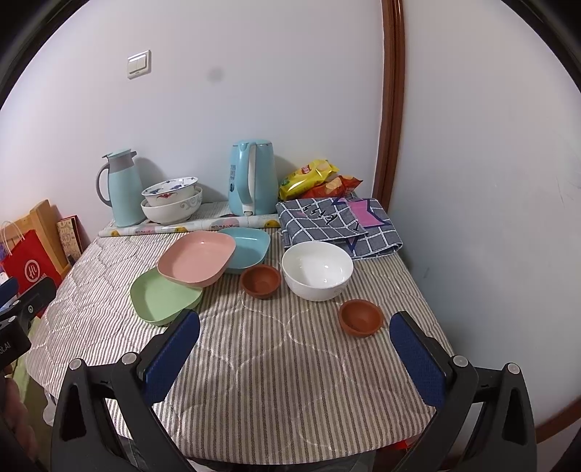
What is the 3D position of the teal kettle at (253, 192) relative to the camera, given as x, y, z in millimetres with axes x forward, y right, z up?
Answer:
(550, -106, 139)
